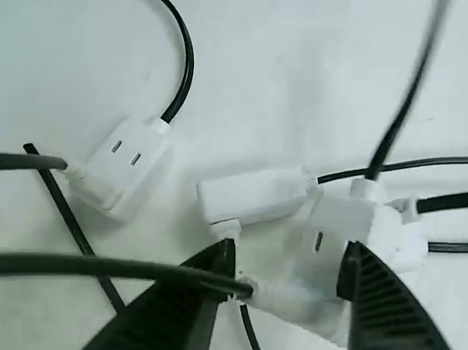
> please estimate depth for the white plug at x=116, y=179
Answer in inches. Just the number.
7.4
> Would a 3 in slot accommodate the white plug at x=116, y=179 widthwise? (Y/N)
Y
